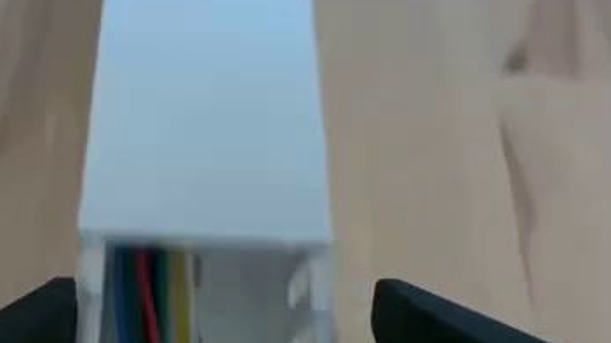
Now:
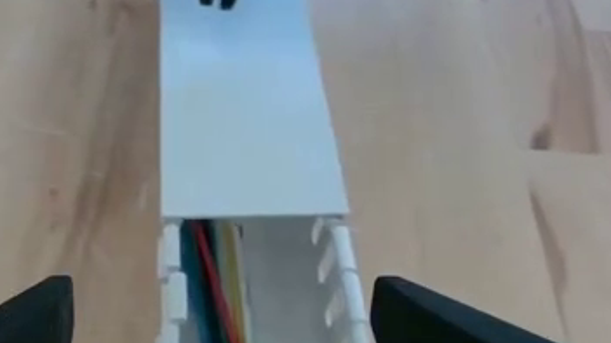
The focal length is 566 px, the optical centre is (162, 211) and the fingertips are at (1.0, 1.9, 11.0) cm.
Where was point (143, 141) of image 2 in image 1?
[56, 60]
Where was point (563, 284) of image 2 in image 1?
[531, 234]
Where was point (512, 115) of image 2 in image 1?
[487, 33]
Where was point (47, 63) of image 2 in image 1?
out of view
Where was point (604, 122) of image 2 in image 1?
[588, 39]
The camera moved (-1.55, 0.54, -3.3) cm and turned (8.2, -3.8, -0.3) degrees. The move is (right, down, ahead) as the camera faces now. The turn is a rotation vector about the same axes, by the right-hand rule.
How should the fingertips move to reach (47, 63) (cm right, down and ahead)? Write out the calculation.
Match in image 1: out of view, so can't triangulate
Depth by eye ≈ 25.2 cm
Right of the camera = (x - centre x) · depth / focal length = (47 - 162) · 25.2 / 566 = -5.1 cm
Down from the camera = (y - centre y) · depth / focal length = (63 - 211) · 25.2 / 566 = -6.6 cm
From the fingertips = (right, down, depth) - fingertips = (-5.1, -6.6, 25.2) - (1.0, 1.9, 11.0) = (-6.1, -8.5, 14.2) cm
Between the fingers? no
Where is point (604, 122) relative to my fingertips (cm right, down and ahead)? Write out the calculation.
Match in image 1: (588, 39)
Lens distortion: small
With the camera's turn undone = (588, 39) rotated by (-8.2, 3.8, 0.3) degrees = (635, 120)
Parallax in x = 635 - 604 = 31 px
Pixels from centre = 635 - 162 = 473 px
Depth = (focal length · move right - pixels from centre · move ahead) / parallax = (566 · (-1.55) - 473 · (-3.3)) / 31 = (-877.3 - (-1560.9)) / 31 = 683.6 / 31 = 22.1 cm
Right of the camera ≈ 17.5 cm
Down from the camera ≈ -3.5 cm
From the fingertips = (right, down, depth) - fingertips = (17.5, -3.5, 22.1) - (1.0, 1.9, 11.0) = (16.5, -5.4, 11.1) cm
Between the fingers? no
